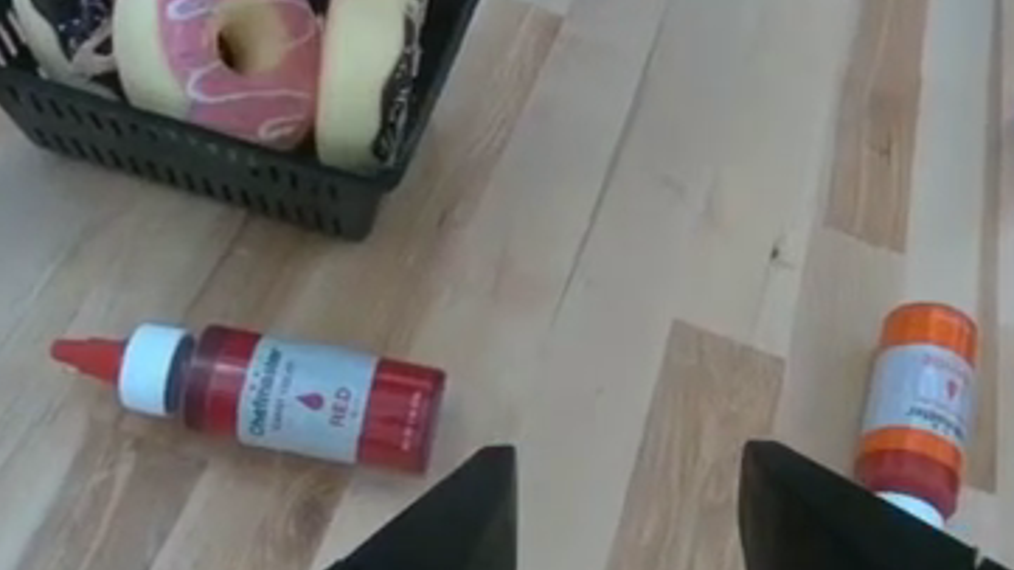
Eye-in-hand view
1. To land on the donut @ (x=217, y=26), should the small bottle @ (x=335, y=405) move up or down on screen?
up
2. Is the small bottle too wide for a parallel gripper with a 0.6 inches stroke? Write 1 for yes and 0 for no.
1
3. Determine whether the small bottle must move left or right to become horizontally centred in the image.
right
